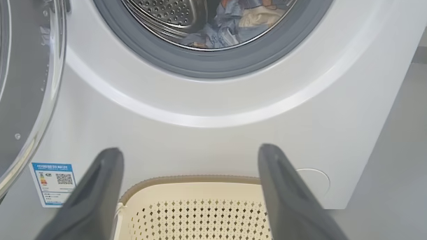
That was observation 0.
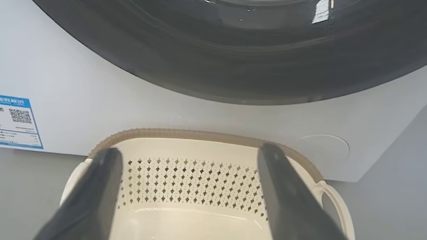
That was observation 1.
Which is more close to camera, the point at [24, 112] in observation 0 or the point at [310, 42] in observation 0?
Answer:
the point at [24, 112] in observation 0
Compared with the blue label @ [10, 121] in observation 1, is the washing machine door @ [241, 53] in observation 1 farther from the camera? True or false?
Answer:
false
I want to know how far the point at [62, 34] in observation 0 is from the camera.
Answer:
roughly 277 millimeters
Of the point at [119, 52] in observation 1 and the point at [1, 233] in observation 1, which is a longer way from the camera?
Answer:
the point at [1, 233] in observation 1
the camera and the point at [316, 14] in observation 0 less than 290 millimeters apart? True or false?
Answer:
false
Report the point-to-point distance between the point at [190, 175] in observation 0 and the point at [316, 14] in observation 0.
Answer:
roughly 304 millimeters
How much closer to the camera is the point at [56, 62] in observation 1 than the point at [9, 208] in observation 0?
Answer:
255 millimeters
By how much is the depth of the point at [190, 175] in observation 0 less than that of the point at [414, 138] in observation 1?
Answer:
172 millimeters
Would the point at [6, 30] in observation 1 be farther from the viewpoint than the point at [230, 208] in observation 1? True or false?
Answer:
false
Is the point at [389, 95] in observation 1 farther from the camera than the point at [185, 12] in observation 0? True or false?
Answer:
false
